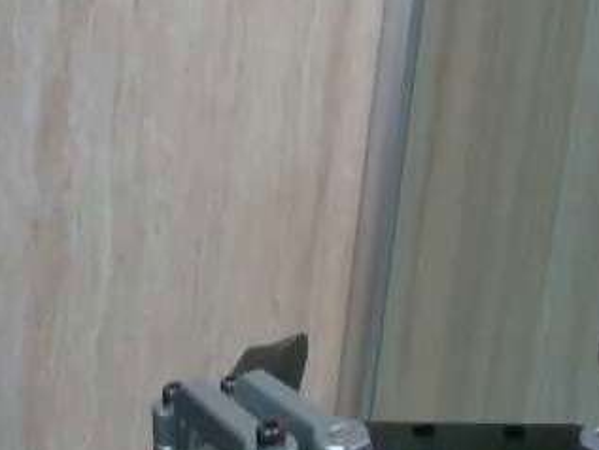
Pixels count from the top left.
**Question:** am i right that the point at x=203, y=25 is further from camera than the point at x=524, y=193
(yes/no)
**Answer:** No.

**Question:** For this image, determine the depth of the point at x=473, y=199. Measure in cm.
**Answer:** 73.7

**Question:** From where this photo was taken, how far away is the point at x=488, y=384? Measure in cm.
**Answer:** 73.9

**Question:** Where along the depth axis is the point at x=85, y=384, counting from the camera? Measure in cm.
**Answer:** 58.3

**Question:** Depth to the point at x=89, y=227, please. Measure in cm.
**Answer:** 55.2

